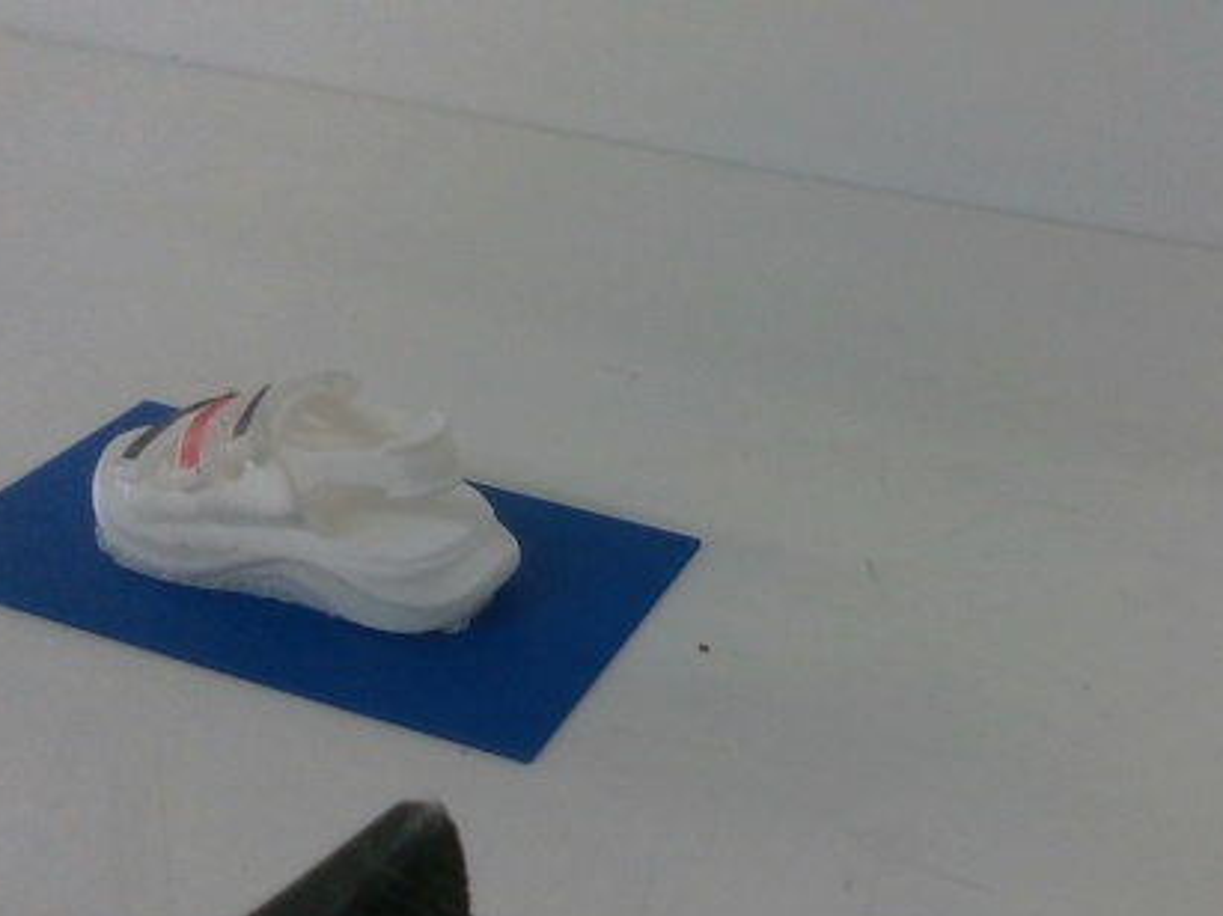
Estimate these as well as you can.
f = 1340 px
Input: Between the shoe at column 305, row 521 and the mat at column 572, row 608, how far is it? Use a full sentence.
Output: Taking depth into account, the mat and the shoe are 7.1 cm apart.
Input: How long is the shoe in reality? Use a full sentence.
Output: From one end to the other, the shoe is roughly 11.5 cm.
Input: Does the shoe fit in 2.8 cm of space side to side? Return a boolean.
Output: false
